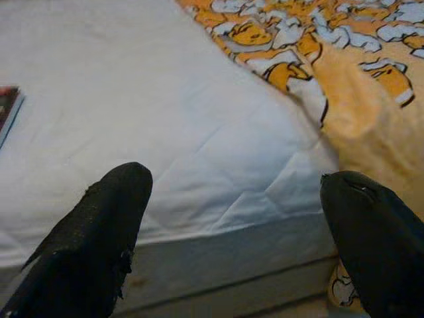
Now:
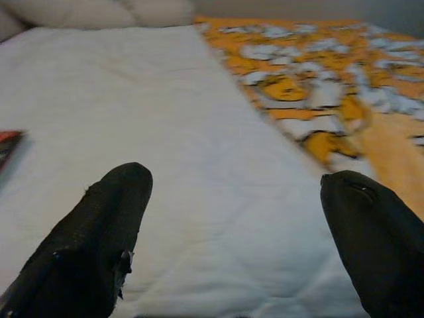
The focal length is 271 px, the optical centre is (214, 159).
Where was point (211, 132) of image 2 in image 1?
[187, 76]
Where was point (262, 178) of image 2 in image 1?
[233, 106]
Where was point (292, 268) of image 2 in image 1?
[260, 169]
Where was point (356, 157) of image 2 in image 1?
[309, 79]
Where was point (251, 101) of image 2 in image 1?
[222, 48]
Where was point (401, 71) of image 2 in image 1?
[358, 13]
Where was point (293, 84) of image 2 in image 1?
[259, 30]
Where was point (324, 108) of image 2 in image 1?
[286, 46]
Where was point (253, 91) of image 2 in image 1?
[224, 40]
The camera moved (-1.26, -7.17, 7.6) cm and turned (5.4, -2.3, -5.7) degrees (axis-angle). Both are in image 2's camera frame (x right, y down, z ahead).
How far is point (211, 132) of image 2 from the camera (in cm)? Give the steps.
Same point in image 1: (187, 76)
Lens distortion: small
Without the rotation = (187, 76) rotated by (-5.4, 2.3, 5.7) degrees = (205, 102)
Shift in y = 102 - 132 = -30 px
Pixels from centre = 102 - 159 = -57 px
Depth = (focal length * move down - pixels from centre * move ahead) / shift = (271 * (-7.17) - (-57) * 7.6) / (-30) = (-1943.07 - (-433.2)) / (-30) = -1509.87 / (-30) = 50.3 cm
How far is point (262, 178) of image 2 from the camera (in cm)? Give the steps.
Same point in image 1: (233, 106)
Lens distortion: small
Without the rotation = (233, 106) rotated by (-5.4, 2.3, 5.7) degrees = (247, 135)
Shift in y = 135 - 178 = -43 px
Pixels from centre = 135 - 159 = -24 px
Depth = (focal length * move down - pixels from centre * move ahead) / shift = (271 * (-7.17) - (-24) * 7.6) / (-43) = (-1943.07 - (-182.4)) / (-43) = -1760.67 / (-43) = 40.9 cm
